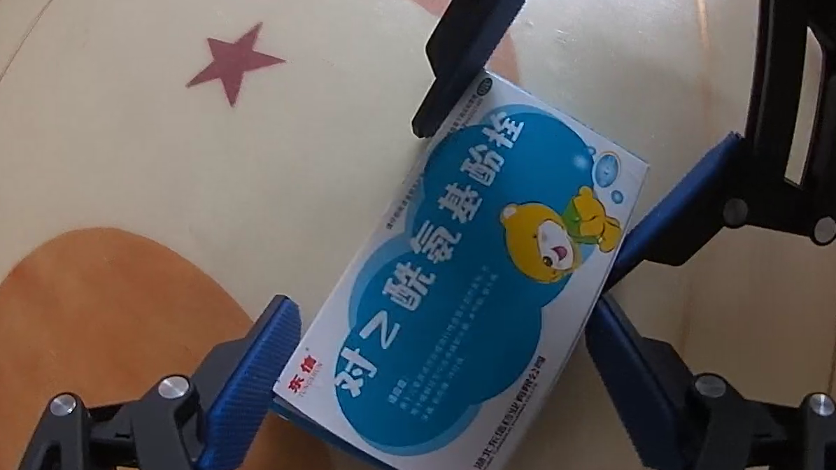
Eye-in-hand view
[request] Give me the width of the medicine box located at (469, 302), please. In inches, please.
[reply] 2.2 inches
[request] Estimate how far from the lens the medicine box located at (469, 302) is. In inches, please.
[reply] 3.9 inches
